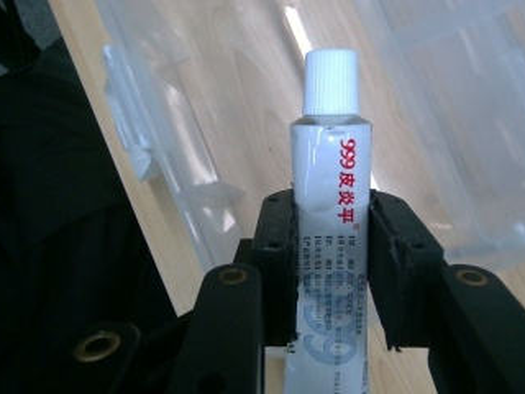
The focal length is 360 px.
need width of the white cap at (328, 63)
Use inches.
0.5 inches

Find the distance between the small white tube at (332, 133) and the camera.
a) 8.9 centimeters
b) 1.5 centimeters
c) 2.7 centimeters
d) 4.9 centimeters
a

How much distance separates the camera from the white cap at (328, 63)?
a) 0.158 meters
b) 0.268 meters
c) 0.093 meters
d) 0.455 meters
c

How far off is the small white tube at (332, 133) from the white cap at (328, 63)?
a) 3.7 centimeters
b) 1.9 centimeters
b

